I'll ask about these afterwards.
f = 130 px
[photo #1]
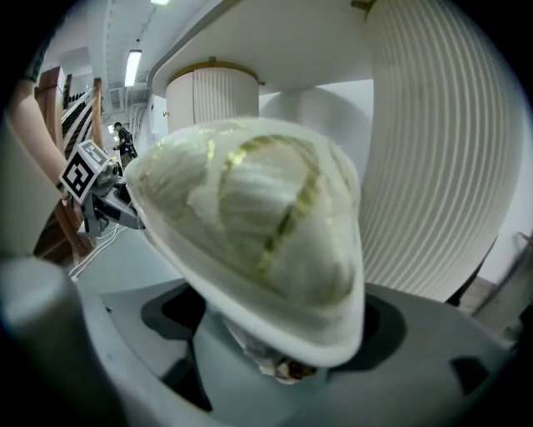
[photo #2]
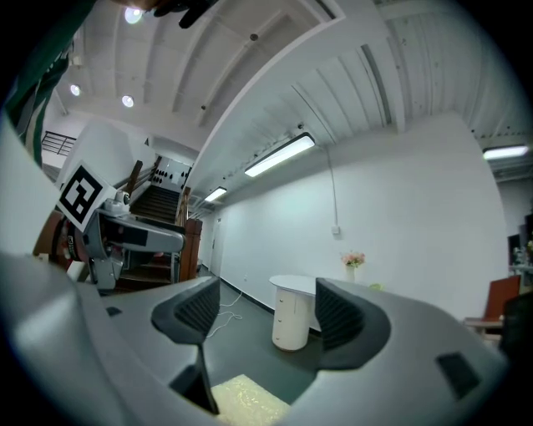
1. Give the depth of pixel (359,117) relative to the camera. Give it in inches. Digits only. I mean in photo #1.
16.7
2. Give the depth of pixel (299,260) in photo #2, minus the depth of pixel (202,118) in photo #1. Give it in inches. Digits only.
53.5
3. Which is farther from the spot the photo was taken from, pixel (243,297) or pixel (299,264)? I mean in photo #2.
pixel (243,297)
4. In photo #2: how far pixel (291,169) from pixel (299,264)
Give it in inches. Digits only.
64.5
